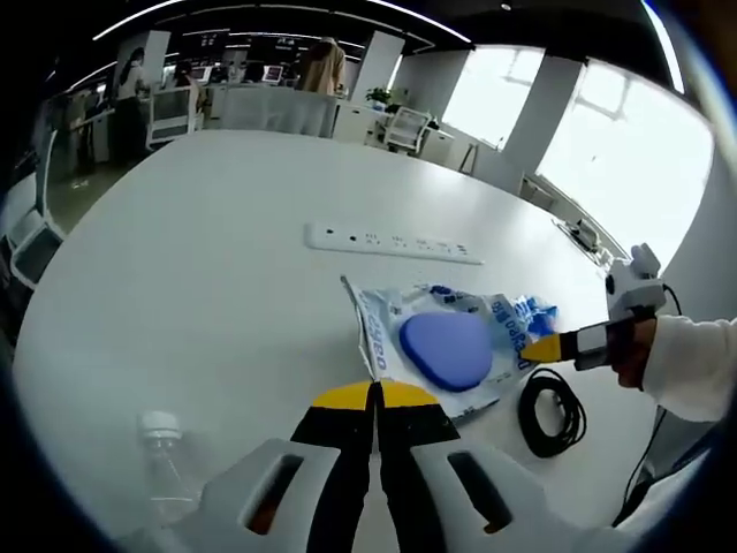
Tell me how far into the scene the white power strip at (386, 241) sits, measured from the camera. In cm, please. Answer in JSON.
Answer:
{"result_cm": 34.9}
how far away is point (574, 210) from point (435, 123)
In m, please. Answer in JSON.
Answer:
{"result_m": 2.103}
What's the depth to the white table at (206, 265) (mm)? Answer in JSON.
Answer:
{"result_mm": 216}
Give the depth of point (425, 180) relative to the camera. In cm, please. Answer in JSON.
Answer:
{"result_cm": 65.7}
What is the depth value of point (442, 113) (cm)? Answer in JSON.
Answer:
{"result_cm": 358.4}
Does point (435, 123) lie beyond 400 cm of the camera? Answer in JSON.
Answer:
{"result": false}
